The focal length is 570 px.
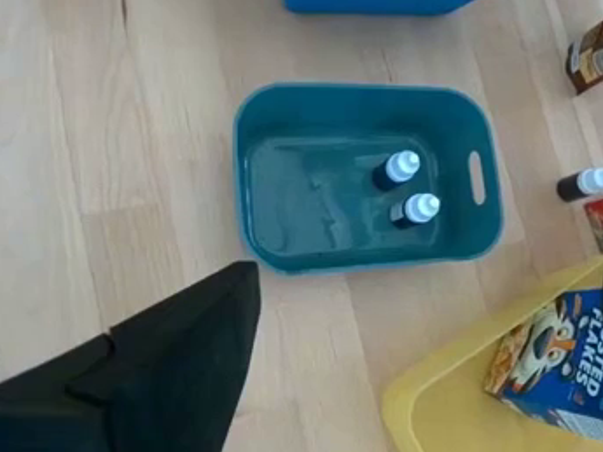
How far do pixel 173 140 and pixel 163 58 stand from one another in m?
0.053

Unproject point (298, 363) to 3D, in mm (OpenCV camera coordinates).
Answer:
(-1, 82, 349)

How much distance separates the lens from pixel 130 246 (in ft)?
1.112

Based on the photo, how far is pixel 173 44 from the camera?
363 mm

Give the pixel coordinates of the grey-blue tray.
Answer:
(371,255)

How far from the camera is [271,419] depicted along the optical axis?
0.341 m

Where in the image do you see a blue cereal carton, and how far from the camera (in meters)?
(570, 362), 0.300 meters

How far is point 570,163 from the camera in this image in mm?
415

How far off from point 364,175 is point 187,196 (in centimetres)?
11.1

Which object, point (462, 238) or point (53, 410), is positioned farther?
point (462, 238)

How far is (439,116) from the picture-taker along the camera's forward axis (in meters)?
0.350

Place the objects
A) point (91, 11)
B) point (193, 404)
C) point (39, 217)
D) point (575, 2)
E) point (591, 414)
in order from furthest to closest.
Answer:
point (575, 2)
point (91, 11)
point (39, 217)
point (591, 414)
point (193, 404)

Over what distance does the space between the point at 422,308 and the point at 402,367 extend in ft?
0.130

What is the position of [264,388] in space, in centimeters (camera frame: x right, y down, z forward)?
(-2.0, 9.4, 34.2)

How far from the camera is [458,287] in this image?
0.379m

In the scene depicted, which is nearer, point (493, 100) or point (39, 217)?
point (39, 217)

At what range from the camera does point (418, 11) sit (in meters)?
0.388

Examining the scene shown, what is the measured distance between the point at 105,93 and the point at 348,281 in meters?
0.184

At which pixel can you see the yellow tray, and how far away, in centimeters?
(439, 407), 36.3 centimeters

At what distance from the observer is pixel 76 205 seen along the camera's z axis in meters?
0.336
